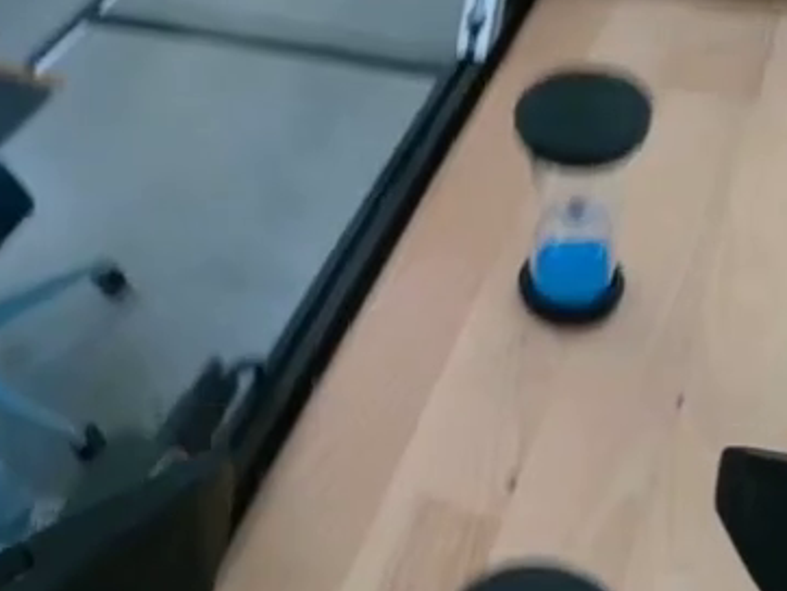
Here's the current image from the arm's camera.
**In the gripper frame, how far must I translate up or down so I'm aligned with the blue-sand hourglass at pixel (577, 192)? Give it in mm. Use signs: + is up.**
22

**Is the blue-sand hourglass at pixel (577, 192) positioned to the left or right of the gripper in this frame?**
right

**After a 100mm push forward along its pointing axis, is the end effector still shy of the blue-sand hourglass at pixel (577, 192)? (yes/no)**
Yes

